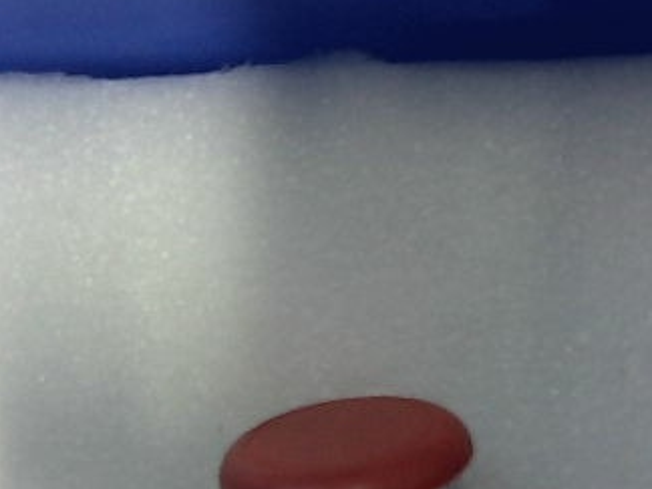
Now find how far point column 463, row 288 is from point column 614, row 242. Measure in inches. A rough figure will do. Say it as you would aloud. One inch.
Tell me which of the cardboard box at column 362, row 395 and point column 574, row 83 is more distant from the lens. Not in this picture.
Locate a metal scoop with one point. Not in this picture.
Point column 216, row 53 is how far from the camera (inches)? A rough figure will do. Say it as you would aloud. Six inches.
Which is nearest the camera out of point column 159, row 276 and the red button at column 345, row 471? The red button at column 345, row 471.
